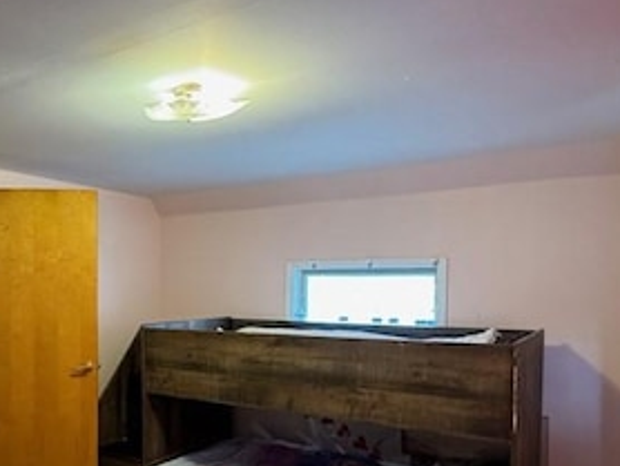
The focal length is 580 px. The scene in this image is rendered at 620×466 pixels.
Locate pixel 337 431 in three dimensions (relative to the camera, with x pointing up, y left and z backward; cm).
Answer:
(-133, -16, -387)

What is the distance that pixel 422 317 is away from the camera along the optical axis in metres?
3.95

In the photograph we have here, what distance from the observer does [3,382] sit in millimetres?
3083

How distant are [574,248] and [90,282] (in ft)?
8.95

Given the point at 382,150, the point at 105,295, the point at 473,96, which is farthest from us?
the point at 105,295

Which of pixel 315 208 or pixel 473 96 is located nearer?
pixel 473 96

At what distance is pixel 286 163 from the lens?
361 cm

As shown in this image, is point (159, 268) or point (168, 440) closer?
point (168, 440)

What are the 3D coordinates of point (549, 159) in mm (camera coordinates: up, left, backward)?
(347, -1176, -3586)

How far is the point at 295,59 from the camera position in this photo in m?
2.05

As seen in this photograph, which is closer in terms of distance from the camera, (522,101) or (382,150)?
(522,101)

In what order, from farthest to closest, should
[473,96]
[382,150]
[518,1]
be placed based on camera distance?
1. [382,150]
2. [473,96]
3. [518,1]

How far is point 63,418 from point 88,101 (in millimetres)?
1966

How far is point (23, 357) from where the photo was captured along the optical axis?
3.13 metres

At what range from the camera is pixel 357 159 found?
358 cm

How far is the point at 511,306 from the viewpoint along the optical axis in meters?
3.76

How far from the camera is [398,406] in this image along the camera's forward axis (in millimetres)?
2777

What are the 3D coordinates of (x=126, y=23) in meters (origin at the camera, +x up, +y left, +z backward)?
(0.59, 0.54, -1.65)

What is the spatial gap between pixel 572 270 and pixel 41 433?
10.4 ft

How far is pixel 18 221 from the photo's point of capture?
3.22 meters

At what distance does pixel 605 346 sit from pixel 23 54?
327cm

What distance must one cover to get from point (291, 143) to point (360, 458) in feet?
6.63

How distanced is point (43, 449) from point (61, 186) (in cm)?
183
